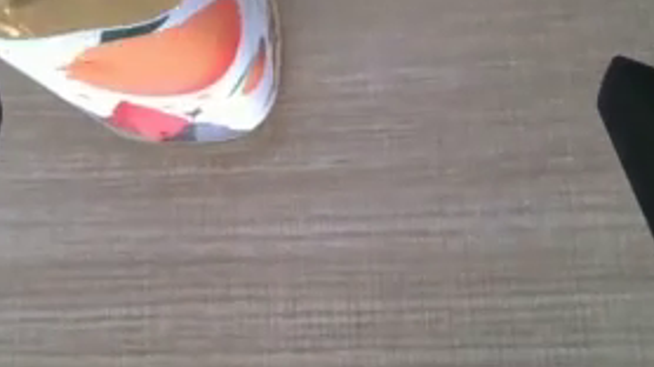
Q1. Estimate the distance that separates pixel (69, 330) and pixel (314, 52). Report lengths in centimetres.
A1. 11.3

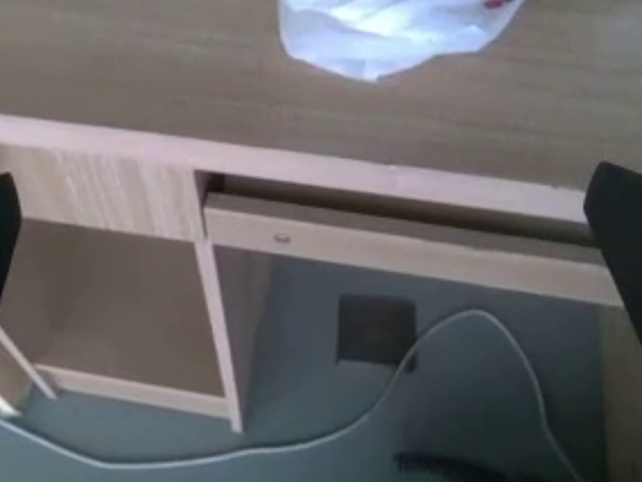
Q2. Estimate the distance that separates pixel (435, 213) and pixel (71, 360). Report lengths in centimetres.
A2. 56.6

